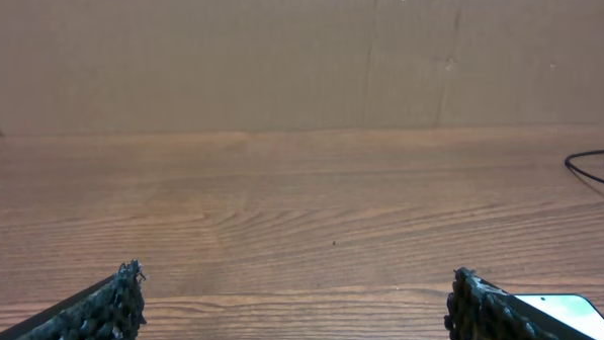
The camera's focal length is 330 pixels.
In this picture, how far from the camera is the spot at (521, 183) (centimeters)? approx. 45.9 centimeters
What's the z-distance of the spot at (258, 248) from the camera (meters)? approx. 0.348 meters
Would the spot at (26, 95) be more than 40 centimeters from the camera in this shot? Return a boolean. true
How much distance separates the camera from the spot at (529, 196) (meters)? approx. 0.432 meters
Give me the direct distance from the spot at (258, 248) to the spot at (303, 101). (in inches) approx. 13.0 inches
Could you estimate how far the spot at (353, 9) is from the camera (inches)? approx. 21.1 inches
